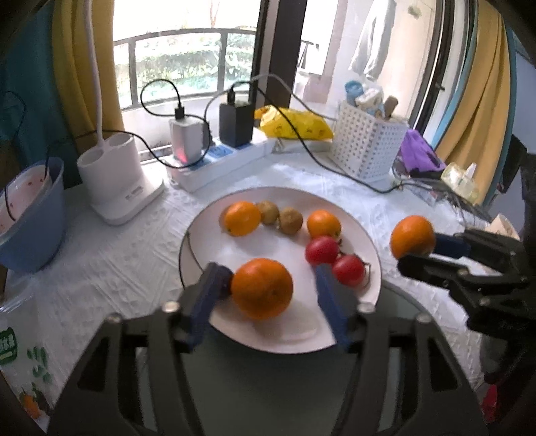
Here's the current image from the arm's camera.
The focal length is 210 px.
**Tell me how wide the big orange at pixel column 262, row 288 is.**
42 mm

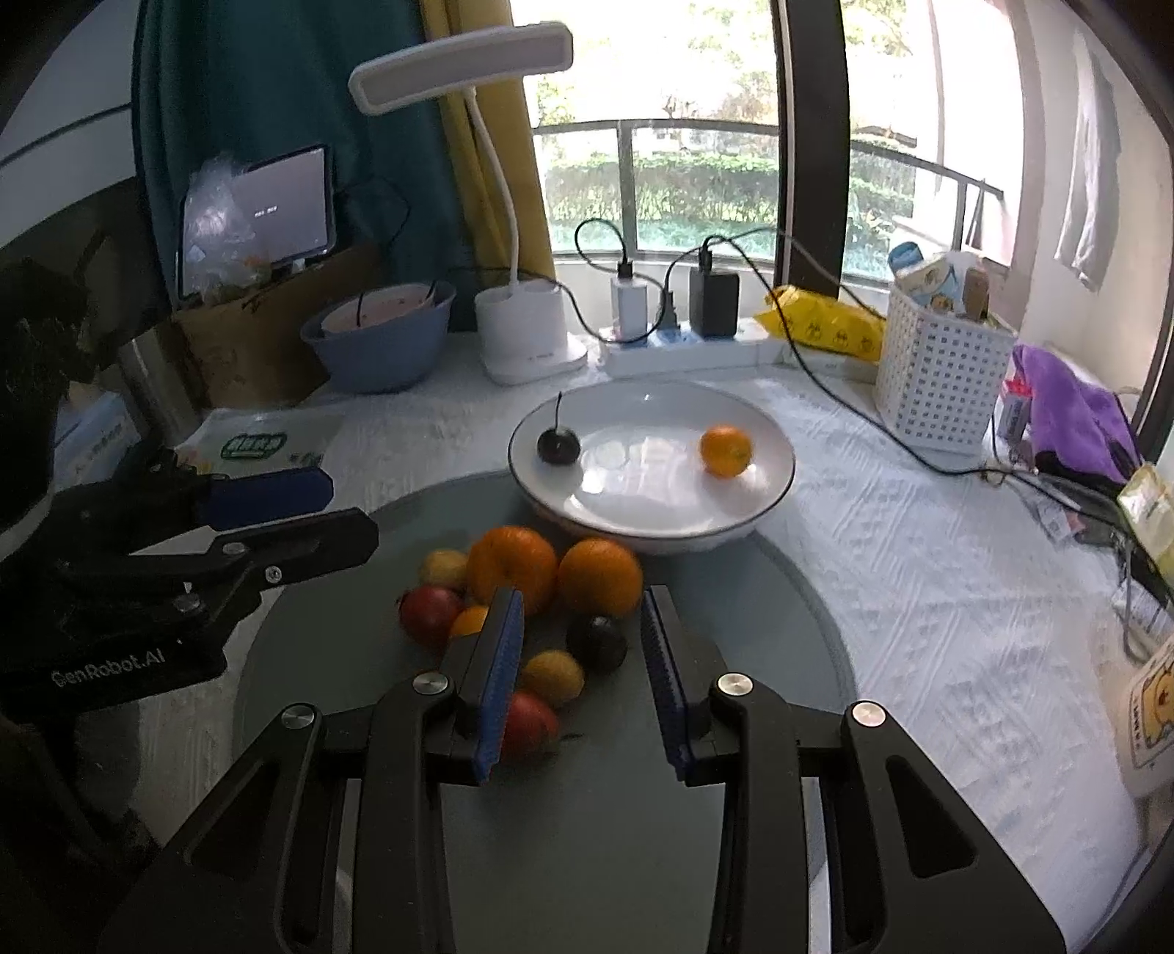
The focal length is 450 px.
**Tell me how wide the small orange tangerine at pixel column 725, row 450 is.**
34 mm

